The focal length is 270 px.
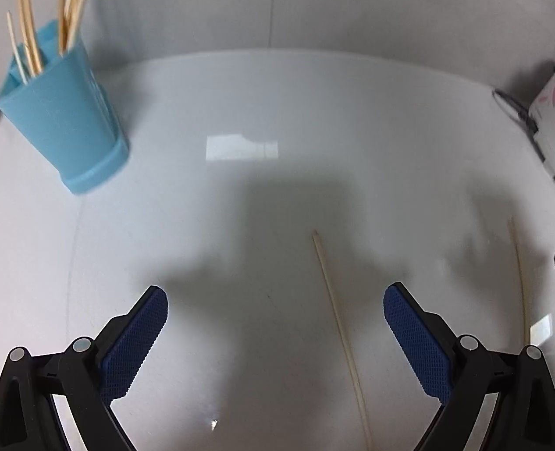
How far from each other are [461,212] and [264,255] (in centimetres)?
22.2

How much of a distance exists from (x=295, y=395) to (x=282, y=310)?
2.69 inches

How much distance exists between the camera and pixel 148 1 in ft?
0.730

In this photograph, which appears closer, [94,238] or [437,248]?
[94,238]

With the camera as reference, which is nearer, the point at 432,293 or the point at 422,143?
the point at 432,293

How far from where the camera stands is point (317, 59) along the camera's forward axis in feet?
1.089

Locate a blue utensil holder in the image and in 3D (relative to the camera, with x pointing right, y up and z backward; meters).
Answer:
[66, 120], at (-0.179, 0.087, -0.164)

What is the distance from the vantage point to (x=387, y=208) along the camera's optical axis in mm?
242

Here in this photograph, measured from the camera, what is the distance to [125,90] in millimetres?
285

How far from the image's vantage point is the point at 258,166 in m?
0.249

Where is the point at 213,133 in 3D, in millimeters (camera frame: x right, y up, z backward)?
(-66, 94, -261)

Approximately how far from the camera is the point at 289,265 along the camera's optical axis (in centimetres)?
21.4

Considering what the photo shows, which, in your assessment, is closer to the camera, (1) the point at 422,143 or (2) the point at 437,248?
(2) the point at 437,248

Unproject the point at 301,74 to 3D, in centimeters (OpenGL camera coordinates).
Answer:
(3.2, 19.8, -31.4)

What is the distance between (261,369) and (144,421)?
0.357 feet

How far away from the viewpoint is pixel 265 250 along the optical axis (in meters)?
0.217

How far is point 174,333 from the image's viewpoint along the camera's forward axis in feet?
0.604

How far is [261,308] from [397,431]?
0.537 feet
